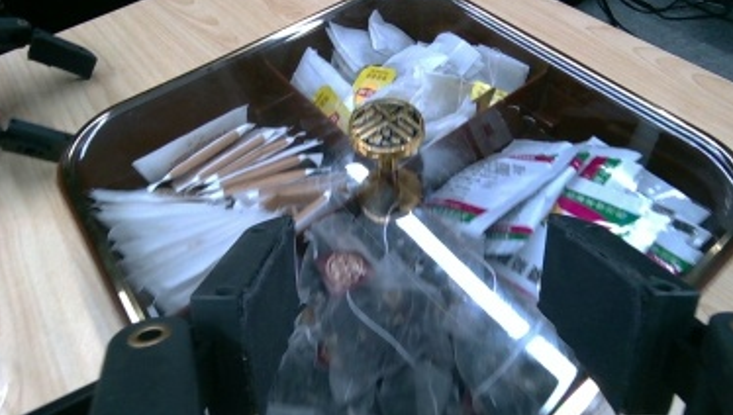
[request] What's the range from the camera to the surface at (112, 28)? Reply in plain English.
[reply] The depth is 39.8 cm.
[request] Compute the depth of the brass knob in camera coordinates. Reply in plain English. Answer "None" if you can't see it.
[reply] 18.0 cm from the camera.
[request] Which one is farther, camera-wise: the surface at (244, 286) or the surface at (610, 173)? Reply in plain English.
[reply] It's the surface at (610, 173).
